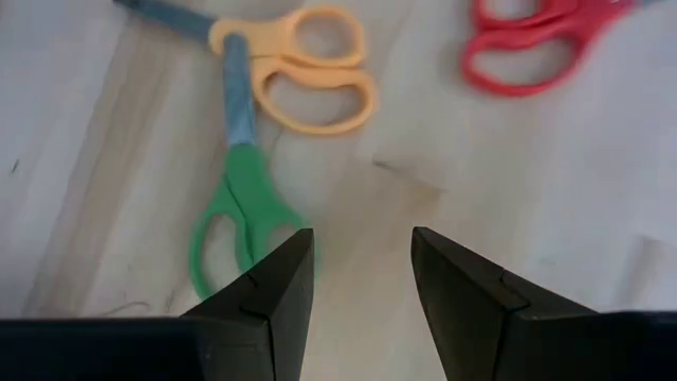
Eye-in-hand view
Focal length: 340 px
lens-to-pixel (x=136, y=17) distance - 16.3 cm
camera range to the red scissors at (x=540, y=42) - 15.3 cm
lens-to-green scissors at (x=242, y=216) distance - 15.0 cm
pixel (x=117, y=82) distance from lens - 16.2 cm
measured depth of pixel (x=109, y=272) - 16.0 cm
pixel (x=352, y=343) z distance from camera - 15.6 cm
